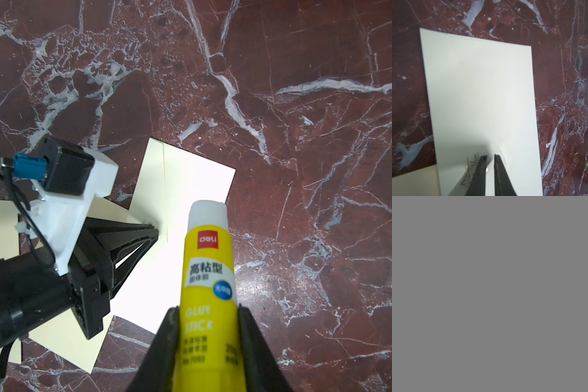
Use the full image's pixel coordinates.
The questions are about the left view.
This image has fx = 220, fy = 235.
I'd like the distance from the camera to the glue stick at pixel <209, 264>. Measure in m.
0.10

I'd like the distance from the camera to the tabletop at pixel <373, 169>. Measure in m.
0.23

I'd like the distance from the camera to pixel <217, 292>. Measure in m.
0.09

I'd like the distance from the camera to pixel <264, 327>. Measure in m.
0.27

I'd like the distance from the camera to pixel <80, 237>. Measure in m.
0.20

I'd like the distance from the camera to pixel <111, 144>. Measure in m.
0.28

